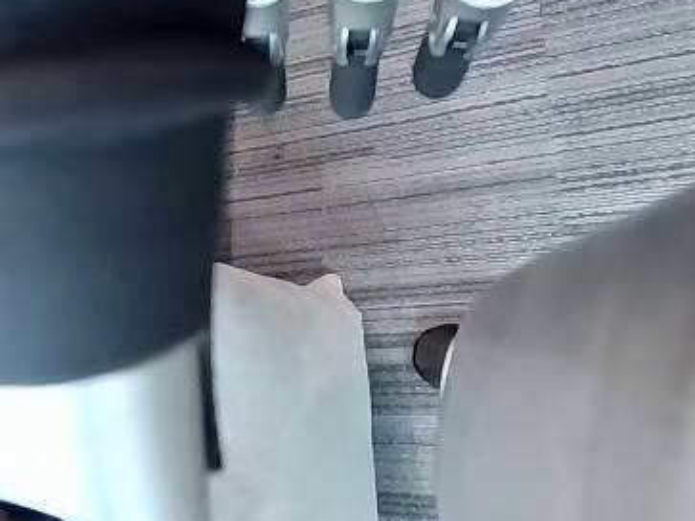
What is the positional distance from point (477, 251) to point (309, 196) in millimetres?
182

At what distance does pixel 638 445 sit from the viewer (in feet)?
0.416

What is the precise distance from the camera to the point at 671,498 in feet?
0.385

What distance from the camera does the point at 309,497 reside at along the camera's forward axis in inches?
15.81

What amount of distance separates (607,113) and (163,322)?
1.904ft

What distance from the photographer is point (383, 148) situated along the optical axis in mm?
613

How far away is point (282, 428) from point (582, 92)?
42.5 centimetres

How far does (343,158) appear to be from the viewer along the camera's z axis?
622 mm

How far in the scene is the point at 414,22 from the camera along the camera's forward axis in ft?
2.089

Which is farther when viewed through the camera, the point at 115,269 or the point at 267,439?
the point at 267,439

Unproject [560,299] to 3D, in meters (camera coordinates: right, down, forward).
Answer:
(0.060, 0.011, 0.176)

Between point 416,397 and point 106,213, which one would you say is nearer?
point 106,213

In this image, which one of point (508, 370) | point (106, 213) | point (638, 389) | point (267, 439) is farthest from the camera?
point (267, 439)

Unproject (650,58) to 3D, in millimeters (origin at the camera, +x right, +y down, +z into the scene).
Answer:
(275, -187, 572)

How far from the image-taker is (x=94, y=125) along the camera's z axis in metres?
0.053

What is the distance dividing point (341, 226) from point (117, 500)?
53.7 cm

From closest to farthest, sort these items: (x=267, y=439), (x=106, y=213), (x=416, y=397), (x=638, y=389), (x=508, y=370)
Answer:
(x=106, y=213) → (x=638, y=389) → (x=508, y=370) → (x=267, y=439) → (x=416, y=397)

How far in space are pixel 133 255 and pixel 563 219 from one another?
0.544 meters

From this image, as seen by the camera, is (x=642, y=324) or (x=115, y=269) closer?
(x=115, y=269)

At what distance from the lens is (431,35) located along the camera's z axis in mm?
144

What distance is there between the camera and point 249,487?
1.133 ft

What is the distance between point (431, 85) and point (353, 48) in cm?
3.2

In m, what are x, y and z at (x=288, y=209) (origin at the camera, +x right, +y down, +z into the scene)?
(-0.065, -0.056, 0.624)
